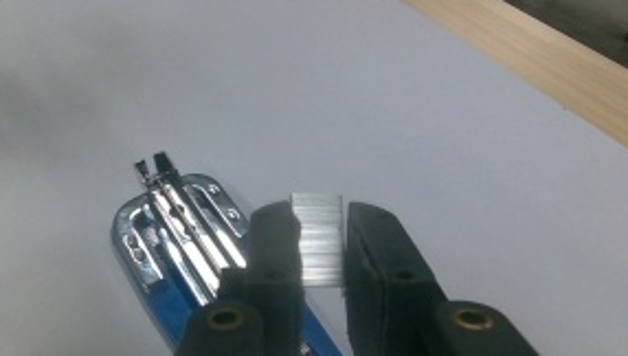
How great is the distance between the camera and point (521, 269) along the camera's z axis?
22.2 centimetres

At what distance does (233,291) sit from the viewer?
0.270 ft

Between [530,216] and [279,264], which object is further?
[530,216]

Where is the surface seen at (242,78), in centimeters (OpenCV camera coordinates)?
(-4.5, -6.3, 30.4)

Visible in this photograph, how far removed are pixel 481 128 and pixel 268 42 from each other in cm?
14.9

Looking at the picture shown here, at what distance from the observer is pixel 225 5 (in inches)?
14.13

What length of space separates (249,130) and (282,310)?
205 mm

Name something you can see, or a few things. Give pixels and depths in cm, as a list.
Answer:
- silver staple strip (317, 238): 9.3 cm

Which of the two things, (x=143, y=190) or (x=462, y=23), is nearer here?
(x=143, y=190)

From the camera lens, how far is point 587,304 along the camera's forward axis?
21.3 centimetres

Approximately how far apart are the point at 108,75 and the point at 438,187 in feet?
0.694

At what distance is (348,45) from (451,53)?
68mm

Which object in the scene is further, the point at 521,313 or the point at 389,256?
the point at 521,313

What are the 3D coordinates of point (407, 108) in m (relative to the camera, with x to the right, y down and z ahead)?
(0.055, -0.041, 0.292)

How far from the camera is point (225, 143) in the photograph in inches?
10.42

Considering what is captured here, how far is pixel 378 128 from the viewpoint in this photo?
0.280 m

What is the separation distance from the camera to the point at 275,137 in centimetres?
27.0

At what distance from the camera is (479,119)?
28.8 cm
